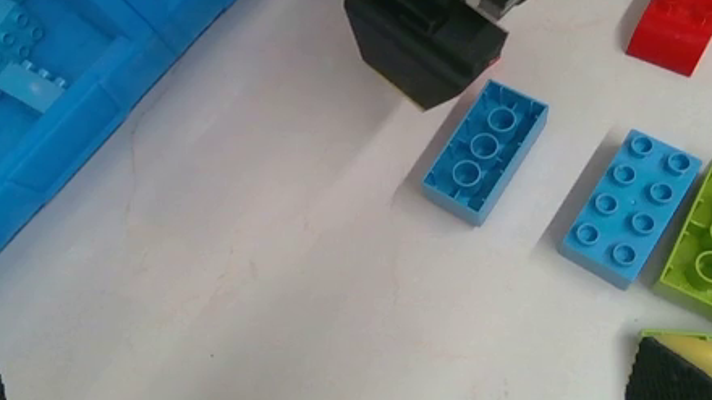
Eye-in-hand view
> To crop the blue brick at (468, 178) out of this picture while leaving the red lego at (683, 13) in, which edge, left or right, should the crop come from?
Left.
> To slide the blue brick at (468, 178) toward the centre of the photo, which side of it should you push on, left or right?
Right.
